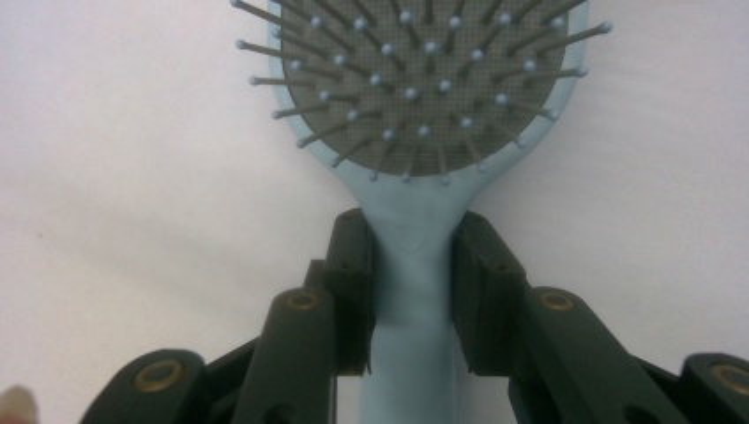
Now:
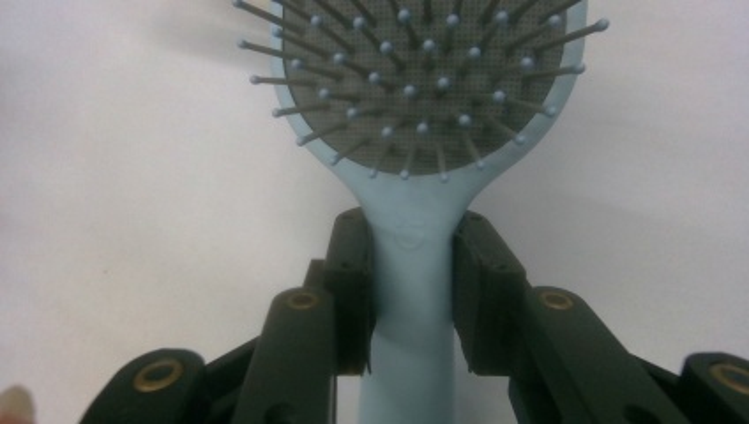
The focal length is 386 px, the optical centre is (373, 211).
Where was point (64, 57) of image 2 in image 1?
out of view
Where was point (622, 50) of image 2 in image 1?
out of view
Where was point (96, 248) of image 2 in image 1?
[30, 206]
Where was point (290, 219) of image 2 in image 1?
[259, 158]
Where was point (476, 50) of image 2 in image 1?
moved
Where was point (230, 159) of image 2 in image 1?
[171, 83]
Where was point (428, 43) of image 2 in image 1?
moved
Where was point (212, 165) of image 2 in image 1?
[150, 92]
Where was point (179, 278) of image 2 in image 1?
[137, 236]
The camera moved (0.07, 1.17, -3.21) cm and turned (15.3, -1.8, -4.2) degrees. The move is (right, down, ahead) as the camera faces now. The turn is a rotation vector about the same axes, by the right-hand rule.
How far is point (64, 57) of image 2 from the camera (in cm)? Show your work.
In image 1: out of view, so can't triangulate
Estimated depth ≈ 22.9 cm
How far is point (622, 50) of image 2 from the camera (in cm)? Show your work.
In image 1: out of view, so can't triangulate
Estimated depth ≈ 15.5 cm
